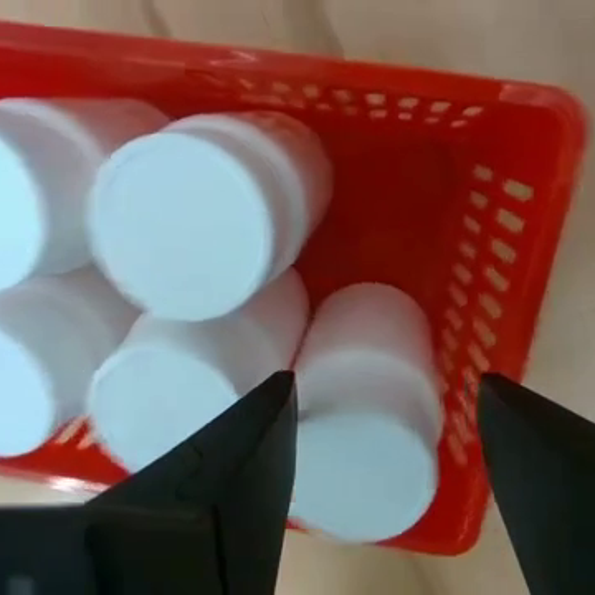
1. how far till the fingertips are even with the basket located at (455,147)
about 6.0 centimeters
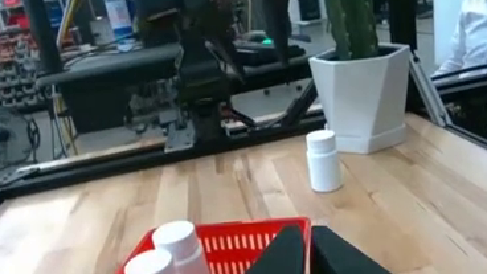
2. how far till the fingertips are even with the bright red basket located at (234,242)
about 23.3 centimeters
